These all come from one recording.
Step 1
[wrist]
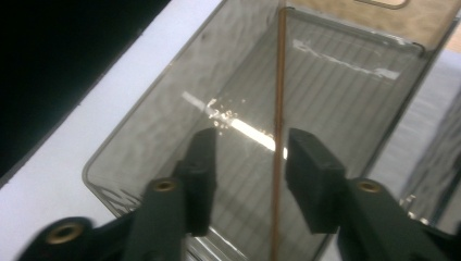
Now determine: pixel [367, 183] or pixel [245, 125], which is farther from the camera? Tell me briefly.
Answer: Pixel [245, 125], it's more distant.
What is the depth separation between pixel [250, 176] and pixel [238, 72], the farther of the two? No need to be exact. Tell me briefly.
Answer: Just about 5 cm.
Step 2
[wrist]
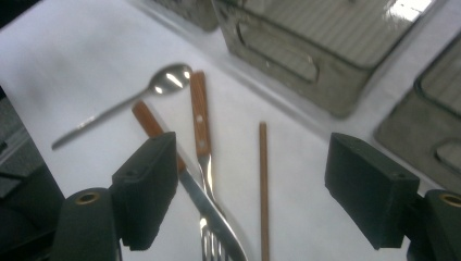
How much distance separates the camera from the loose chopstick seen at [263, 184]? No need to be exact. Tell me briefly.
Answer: That's 20 cm.
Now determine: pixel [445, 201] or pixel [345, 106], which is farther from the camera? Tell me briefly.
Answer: I'd go with pixel [345, 106].
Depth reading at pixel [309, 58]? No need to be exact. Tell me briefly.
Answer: Around 17 cm.
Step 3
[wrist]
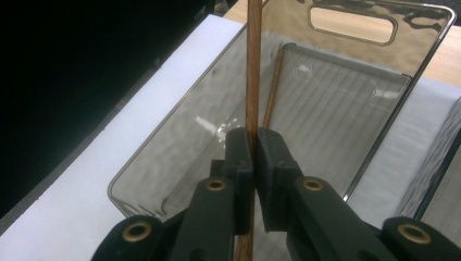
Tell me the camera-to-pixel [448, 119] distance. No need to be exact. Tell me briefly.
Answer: I'd estimate 20 cm.
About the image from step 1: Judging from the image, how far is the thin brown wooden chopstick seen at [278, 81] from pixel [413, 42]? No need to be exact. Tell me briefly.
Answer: They're about 12 cm apart.
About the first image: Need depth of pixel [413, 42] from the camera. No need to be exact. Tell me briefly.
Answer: I'd estimate 21 cm.
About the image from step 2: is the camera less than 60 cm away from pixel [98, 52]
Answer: yes
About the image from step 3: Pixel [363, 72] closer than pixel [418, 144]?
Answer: no
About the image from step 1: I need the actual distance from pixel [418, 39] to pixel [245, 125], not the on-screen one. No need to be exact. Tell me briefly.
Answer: That's roughly 17 cm.
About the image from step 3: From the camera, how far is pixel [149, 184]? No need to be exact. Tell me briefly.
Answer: That's 23 cm.
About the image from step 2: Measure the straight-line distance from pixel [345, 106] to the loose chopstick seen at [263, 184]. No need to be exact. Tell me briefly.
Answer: Roughly 9 cm in a straight line.
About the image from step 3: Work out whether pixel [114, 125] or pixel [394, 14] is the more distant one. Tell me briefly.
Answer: That's pixel [114, 125].
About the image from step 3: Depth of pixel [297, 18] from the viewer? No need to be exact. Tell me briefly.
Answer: 27 cm from the camera.
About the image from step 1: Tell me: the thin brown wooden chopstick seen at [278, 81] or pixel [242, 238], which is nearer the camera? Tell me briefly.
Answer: Pixel [242, 238] is closest.
